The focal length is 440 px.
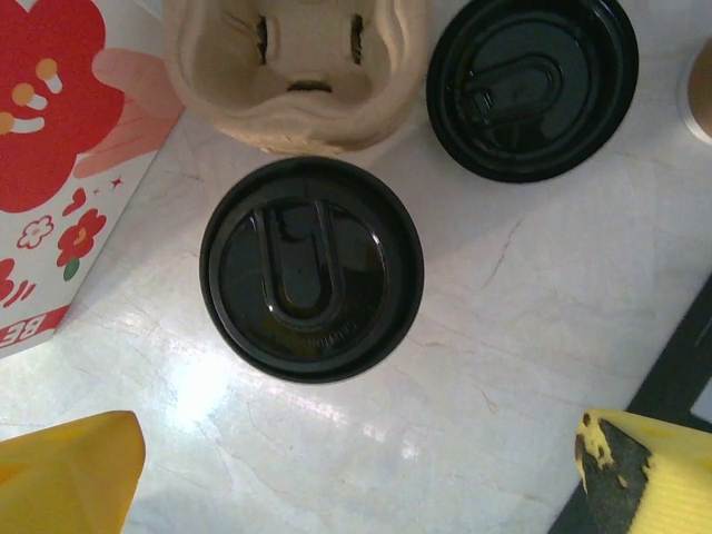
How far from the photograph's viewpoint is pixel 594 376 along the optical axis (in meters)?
0.254

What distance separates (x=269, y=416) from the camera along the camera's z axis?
27.8cm

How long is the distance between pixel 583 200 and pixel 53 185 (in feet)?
0.895

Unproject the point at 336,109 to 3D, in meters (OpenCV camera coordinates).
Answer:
(-0.006, -0.064, 0.175)

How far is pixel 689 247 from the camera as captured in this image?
24.1 centimetres

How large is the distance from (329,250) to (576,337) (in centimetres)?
17.6

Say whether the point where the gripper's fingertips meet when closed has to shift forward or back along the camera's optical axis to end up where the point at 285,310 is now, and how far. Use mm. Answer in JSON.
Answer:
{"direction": "forward", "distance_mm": 67}

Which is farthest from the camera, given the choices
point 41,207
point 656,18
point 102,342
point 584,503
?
point 102,342

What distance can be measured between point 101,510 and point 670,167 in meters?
0.289

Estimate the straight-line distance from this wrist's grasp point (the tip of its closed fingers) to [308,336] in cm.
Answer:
7.3

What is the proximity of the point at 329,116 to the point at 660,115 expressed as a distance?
18.7 cm

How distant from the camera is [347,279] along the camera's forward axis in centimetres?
15.9

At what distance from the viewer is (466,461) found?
268mm

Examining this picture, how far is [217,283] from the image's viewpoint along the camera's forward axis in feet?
0.537

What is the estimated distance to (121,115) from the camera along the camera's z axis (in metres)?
0.215

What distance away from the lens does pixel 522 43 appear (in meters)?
0.208

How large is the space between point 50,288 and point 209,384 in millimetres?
108

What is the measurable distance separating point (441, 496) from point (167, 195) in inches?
9.97

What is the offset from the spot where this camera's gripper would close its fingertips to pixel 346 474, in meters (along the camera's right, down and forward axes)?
(-0.004, 0.096, 0.184)

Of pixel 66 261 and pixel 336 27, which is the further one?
pixel 66 261

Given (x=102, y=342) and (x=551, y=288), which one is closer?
(x=551, y=288)

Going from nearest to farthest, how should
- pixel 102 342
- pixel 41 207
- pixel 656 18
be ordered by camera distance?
pixel 41 207 < pixel 656 18 < pixel 102 342

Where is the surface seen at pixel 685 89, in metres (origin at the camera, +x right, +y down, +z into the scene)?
(0.175, -0.094, 0.227)

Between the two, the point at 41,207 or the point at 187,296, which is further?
the point at 187,296

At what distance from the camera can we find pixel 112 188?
0.247 m

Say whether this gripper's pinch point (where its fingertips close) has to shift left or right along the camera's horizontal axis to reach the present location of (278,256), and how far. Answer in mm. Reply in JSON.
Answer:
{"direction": "left", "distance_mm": 28}

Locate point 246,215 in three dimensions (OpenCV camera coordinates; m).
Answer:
(-0.038, -0.019, 0.158)
